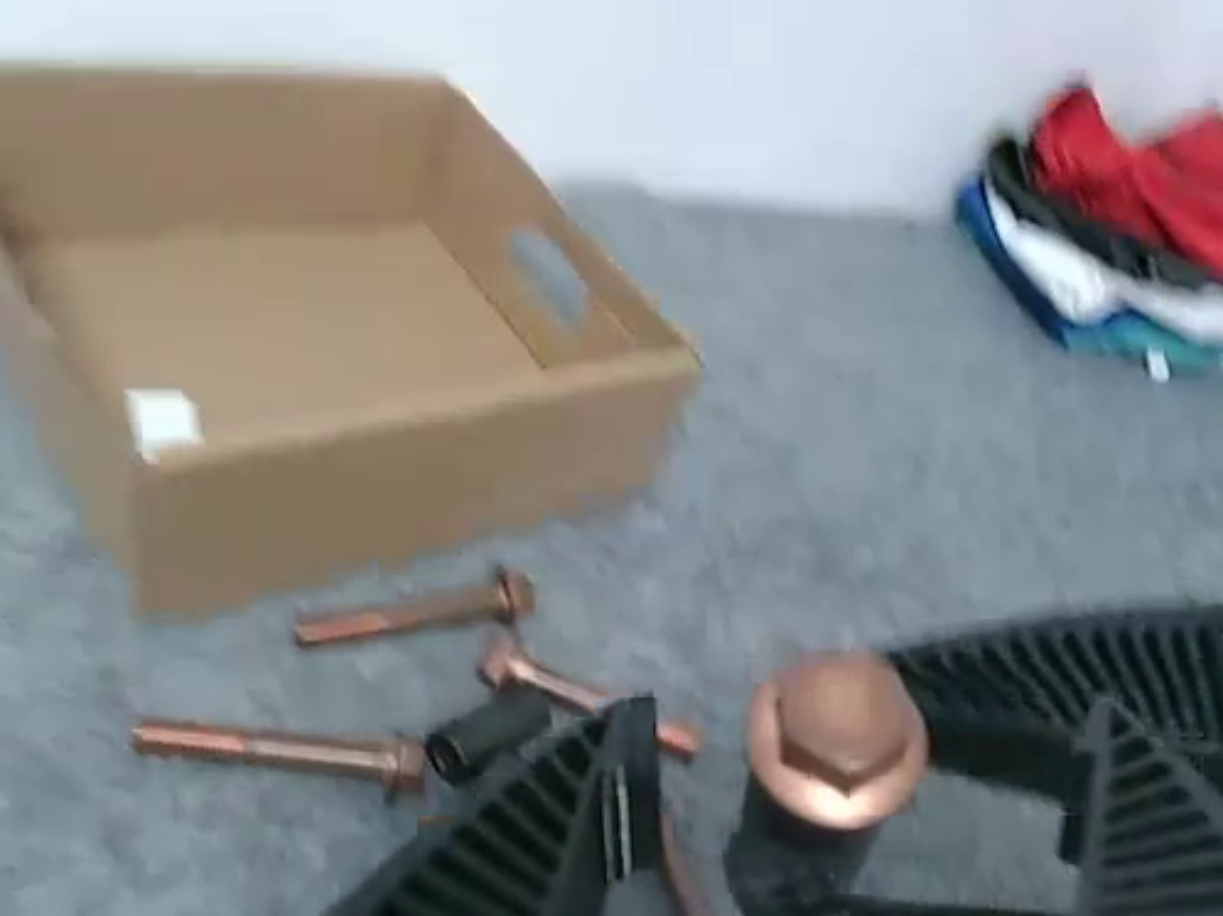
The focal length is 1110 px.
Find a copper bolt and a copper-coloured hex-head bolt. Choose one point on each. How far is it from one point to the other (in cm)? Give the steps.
Copper bolt: pixel (504, 595), depth ≈ 36.2 cm
Copper-coloured hex-head bolt: pixel (384, 760), depth ≈ 30.6 cm
Offset across the image ≈ 4.8 cm
Depth offset = 36.2 − 30.6 = 5.6 cm
Straight-line distance = √(offset across the image² + depth offset²) = √(4.8² + 5.6²) = 7.4 cm
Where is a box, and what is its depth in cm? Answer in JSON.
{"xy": [320, 342], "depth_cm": 42.7}
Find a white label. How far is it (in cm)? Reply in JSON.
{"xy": [160, 416], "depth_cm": 37.1}
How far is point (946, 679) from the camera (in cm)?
15.3
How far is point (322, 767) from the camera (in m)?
0.305
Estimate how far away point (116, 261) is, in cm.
41.5
